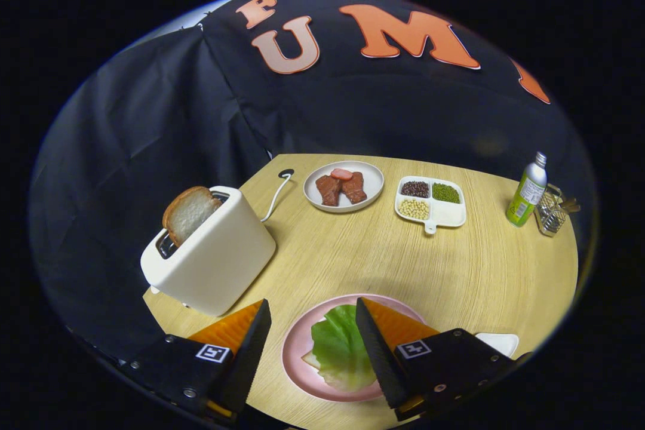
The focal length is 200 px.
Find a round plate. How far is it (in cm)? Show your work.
Pixel: (355, 166)
Edge pixels: (303, 186), (383, 186)
Apparent span = 383 − 303 = 80 px
Physical span ≈ 20.9 cm
Distance from the camera = focal length × physical span / apparent span = 200 × 20.9 / 80 = 52.2 cm
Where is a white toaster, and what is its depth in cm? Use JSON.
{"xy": [203, 272], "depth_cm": 25.2}
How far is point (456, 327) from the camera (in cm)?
18.8
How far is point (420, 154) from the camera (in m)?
0.556
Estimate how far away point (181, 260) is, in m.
0.218
